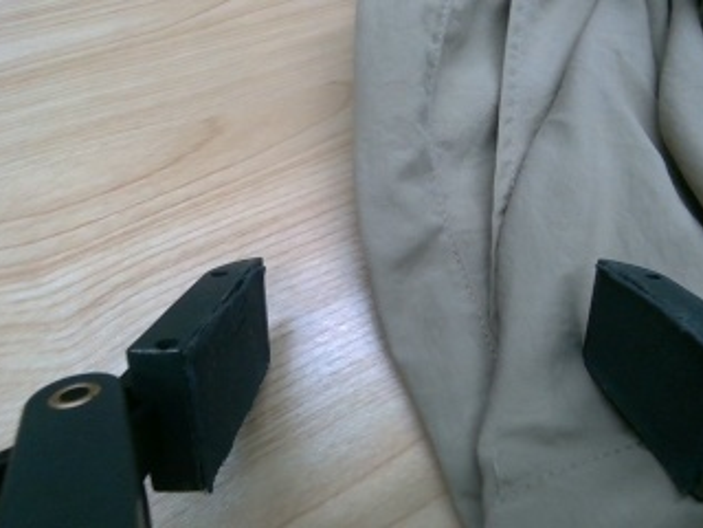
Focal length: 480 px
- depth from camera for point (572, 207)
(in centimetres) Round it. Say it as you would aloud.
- eleven centimetres
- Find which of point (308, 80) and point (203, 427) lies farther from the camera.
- point (308, 80)
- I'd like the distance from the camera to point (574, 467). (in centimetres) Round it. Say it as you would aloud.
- eight centimetres
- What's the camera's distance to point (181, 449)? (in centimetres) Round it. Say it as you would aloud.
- seven centimetres
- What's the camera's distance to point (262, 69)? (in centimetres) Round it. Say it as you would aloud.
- fifteen centimetres
